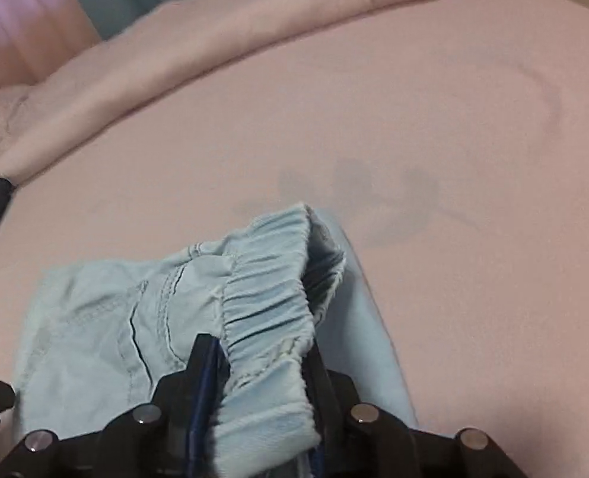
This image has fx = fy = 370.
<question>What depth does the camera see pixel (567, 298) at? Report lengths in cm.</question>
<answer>13.5 centimeters</answer>
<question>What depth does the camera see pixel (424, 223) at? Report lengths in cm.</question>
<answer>19.8 centimeters</answer>
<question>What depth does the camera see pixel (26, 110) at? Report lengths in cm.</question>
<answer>87.7 centimeters</answer>
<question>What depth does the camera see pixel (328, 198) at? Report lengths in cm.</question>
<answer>24.4 centimeters</answer>
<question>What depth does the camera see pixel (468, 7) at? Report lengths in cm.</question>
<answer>41.9 centimeters</answer>
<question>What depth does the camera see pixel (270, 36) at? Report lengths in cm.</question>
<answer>55.4 centimeters</answer>
